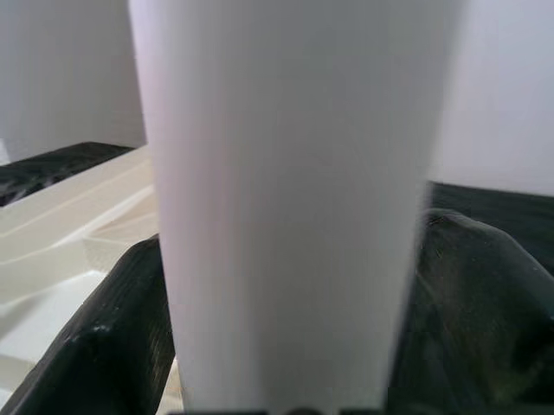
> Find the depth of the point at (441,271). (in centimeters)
7.5 cm.
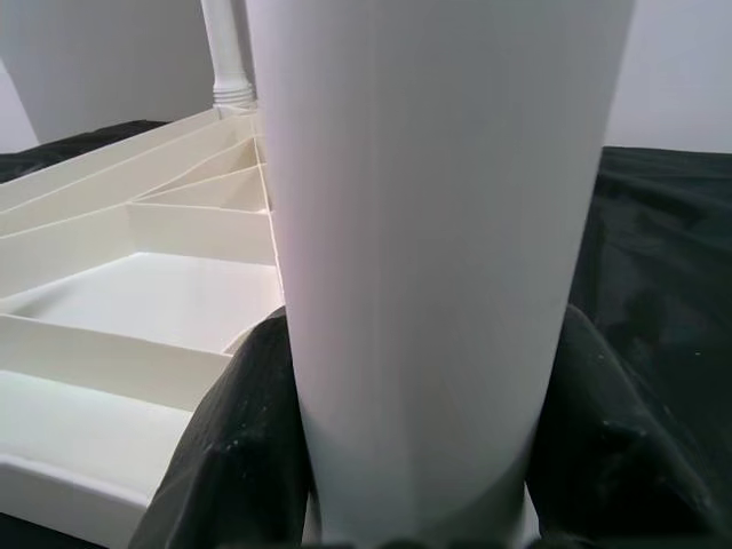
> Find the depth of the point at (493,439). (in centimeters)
5.8 cm.
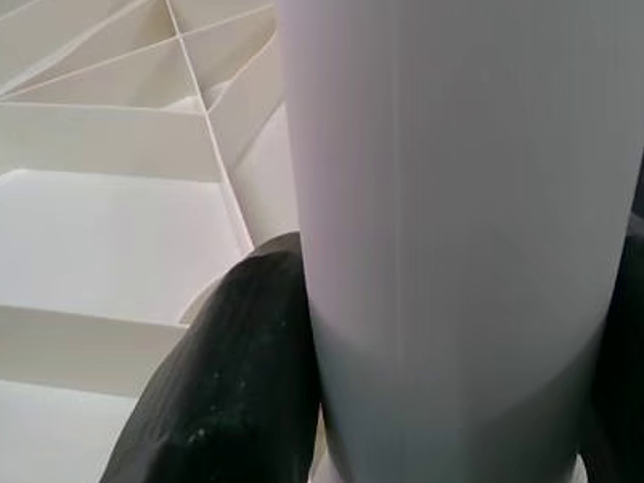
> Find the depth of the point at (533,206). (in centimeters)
5.5 cm.
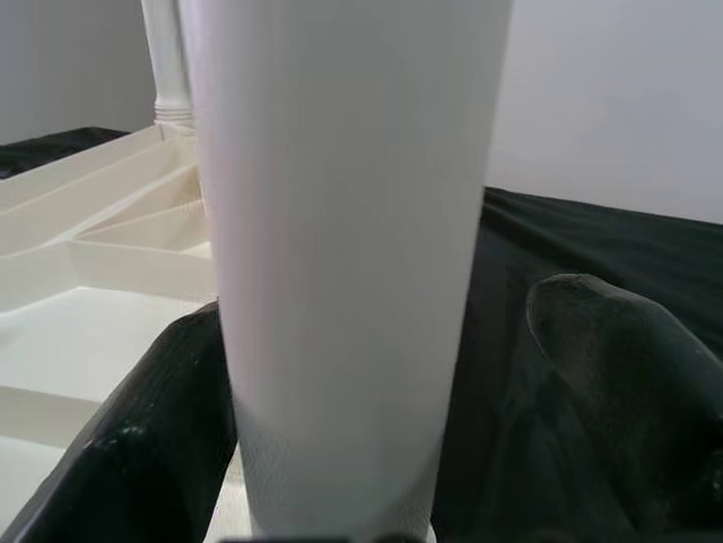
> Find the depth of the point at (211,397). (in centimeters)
6.9 cm.
